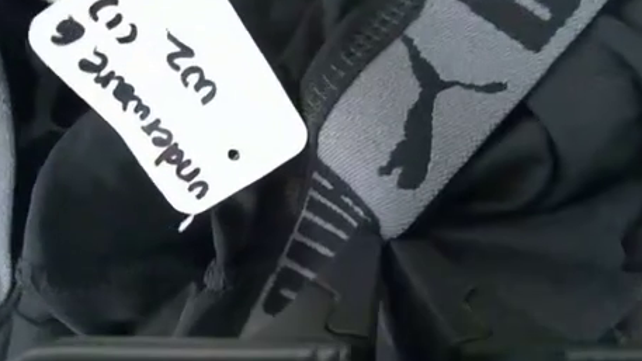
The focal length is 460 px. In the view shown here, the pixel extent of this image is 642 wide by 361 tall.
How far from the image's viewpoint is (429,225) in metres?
0.103

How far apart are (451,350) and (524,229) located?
2.15 inches

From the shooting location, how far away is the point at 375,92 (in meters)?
0.097

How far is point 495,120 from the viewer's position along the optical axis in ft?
0.311

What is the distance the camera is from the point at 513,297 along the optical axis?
0.350ft

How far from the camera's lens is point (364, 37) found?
97 millimetres

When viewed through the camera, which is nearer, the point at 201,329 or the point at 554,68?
the point at 554,68

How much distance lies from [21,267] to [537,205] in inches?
4.85

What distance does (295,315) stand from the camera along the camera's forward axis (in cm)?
6.5

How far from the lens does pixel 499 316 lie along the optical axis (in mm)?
63

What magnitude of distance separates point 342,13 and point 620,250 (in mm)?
86

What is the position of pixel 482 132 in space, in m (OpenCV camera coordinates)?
(0.034, -0.010, 0.095)

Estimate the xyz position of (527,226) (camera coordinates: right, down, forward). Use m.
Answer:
(0.048, 0.011, 0.104)

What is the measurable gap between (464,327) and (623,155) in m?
0.069

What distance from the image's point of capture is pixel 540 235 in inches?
4.09

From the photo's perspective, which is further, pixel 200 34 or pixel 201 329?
pixel 201 329

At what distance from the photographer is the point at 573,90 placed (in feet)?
0.318

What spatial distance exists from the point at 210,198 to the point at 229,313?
32 mm

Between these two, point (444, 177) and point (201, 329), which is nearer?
point (444, 177)

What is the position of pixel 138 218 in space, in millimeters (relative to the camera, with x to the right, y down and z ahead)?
(-43, 9, 110)
